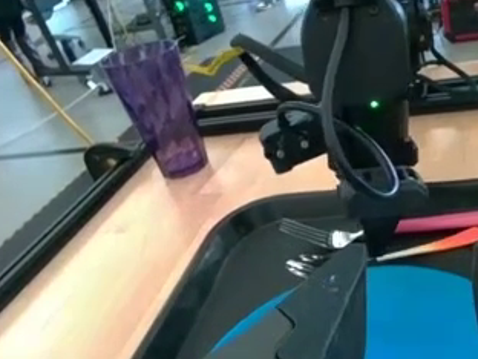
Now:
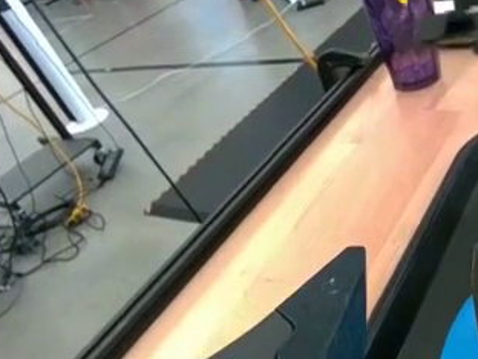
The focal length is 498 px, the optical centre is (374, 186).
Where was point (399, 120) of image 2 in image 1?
[164, 206]
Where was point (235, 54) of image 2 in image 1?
[22, 145]
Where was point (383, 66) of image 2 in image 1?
[152, 157]
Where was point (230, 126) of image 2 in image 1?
[17, 225]
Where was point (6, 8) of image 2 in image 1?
out of view
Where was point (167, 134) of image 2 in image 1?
out of view
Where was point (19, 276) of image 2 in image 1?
out of view
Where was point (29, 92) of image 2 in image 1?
out of view
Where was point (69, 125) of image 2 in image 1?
out of view
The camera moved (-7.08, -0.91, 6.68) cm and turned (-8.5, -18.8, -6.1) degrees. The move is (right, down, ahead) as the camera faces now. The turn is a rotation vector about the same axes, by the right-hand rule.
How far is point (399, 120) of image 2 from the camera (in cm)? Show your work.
Same point in image 1: (164, 206)
Lens distortion: small
Without the rotation = (164, 206) rotated by (8.5, 18.8, 6.1) degrees = (341, 120)
Shift in x = 341 - 399 = -58 px
Pixels from centre = 341 - 374 = -33 px
Depth = (focal length * move right - pixels from centre * move ahead) / shift = (498 * (-7.08) - (-33) * 6.68) / (-58) = (-3525.84 - (-220.44)) / (-58) = -3305.4 / (-58) = 57.0 cm
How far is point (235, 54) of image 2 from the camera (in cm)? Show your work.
Same point in image 1: (22, 145)
Lens distortion: too large to triangulate
Depth by eye ≈ 363.9 cm
